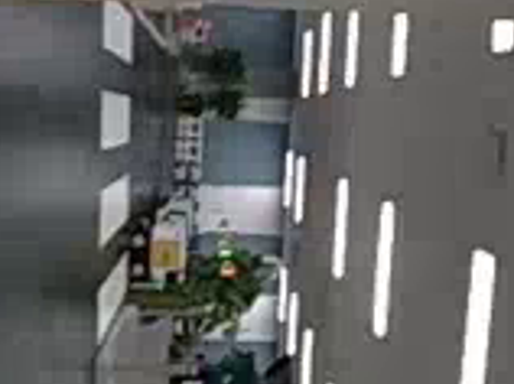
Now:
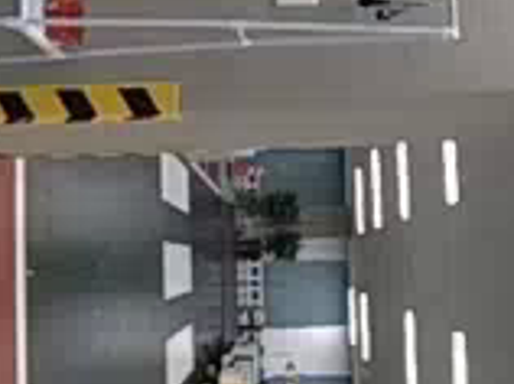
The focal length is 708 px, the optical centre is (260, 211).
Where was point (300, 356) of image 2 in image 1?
[234, 214]
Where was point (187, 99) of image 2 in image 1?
out of view
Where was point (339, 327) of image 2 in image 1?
[275, 188]
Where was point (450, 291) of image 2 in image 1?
[386, 162]
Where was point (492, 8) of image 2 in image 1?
out of view
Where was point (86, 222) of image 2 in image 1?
[20, 66]
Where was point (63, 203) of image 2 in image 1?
out of view
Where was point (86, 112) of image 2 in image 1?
out of view
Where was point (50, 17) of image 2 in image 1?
out of view
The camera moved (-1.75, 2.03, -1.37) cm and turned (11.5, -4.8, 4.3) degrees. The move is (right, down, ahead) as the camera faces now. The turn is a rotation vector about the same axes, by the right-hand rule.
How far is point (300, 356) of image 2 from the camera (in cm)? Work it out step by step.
Match in image 1: (234, 214)
Lens distortion: small
Without the rotation = (234, 214) rotated by (-11.5, 4.8, -4.3) degrees = (299, 358)
Disparity in y = 358 − 356 = 2 px, too small to triangulate
Depth ≈ 1099.2 cm
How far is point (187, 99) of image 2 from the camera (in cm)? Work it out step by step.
Match in image 1: out of view, so can't triangulate
Depth ≈ 208.9 cm
